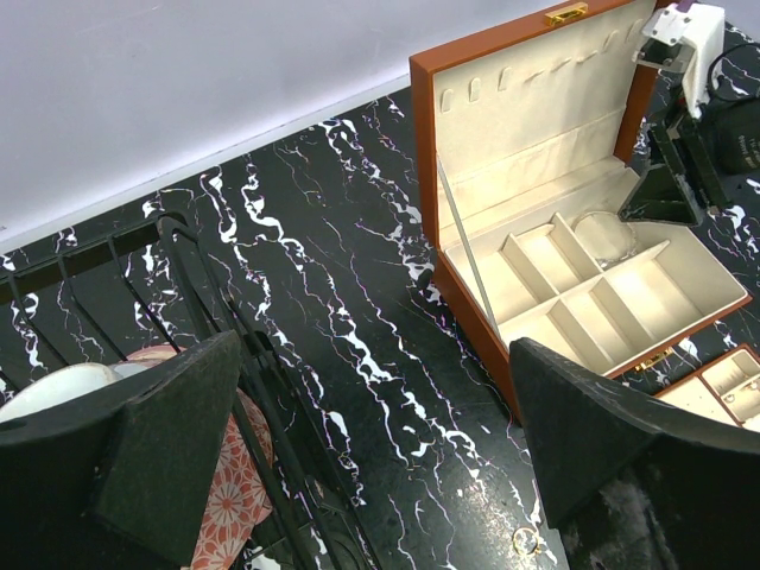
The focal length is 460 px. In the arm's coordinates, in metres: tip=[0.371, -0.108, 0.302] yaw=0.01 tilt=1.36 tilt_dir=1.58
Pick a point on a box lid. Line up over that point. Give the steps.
Box lid: at (523, 83)
Where the gripper would land: (381, 467)
Offset right in the image ≈ 0.112 m
Offset up in the image ≈ 0.265 m
Image right, in the arm's axes = (cos(yaw), sin(yaw)) = (cos(0.01), sin(0.01)) = (1.000, 0.010)
Image up, in the arm's axes = (-sin(yaw), cos(yaw)) = (-0.010, 1.000)
Move = offset right × image right + offset up × image up = 0.112 × (1.000, 0.010) + 0.265 × (-0.010, 1.000) = (0.109, 0.266) m
Target = tip + move = (0.371, -0.108) + (0.109, 0.266) = (0.480, 0.158) m
Length of the move = √(0.109² + 0.266²) = 0.287 m
Lined up before the move (within 0.02 m)? 0.287 ≥ 0.02, so no
